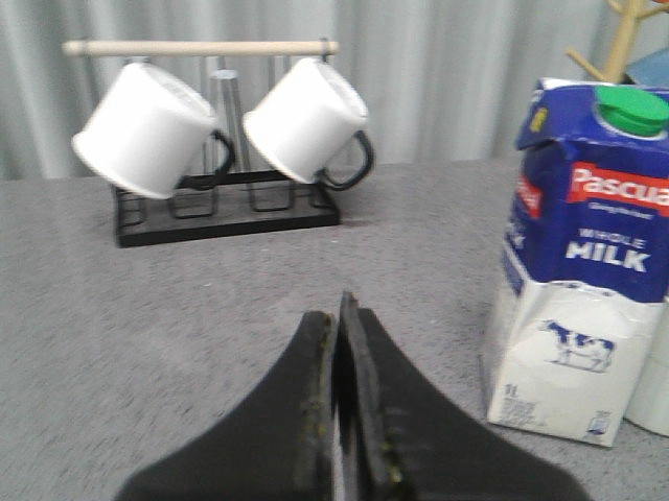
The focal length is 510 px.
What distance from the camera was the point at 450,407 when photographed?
75 millimetres

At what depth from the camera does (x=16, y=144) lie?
621 mm

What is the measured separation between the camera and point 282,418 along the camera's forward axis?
7.2 cm

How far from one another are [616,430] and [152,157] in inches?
15.20

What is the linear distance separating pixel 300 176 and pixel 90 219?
0.230m

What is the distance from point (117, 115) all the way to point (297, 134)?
0.148 metres

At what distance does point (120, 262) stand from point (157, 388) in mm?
168

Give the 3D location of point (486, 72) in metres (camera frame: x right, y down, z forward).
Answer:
(0.207, -0.212, 0.705)

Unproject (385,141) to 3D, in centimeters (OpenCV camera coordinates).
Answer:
(7.2, -12.4, 73.7)

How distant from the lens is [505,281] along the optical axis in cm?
30.8

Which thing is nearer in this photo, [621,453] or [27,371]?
[621,453]

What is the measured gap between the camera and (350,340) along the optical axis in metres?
0.101

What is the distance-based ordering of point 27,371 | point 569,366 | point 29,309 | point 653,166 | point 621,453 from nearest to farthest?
point 653,166 < point 569,366 < point 621,453 < point 27,371 < point 29,309

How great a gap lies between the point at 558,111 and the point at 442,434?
22.5cm

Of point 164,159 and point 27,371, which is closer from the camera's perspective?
point 27,371

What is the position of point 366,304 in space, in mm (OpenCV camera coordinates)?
(26, 65, 433)

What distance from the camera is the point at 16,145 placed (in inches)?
24.48

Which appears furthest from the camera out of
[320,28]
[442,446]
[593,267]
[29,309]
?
[320,28]

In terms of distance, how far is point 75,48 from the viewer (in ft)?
1.464

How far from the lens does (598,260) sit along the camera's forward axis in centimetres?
25.6

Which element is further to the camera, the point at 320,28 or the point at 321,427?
the point at 320,28

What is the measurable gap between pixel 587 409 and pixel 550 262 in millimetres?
105

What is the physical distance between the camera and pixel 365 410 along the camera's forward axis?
77mm
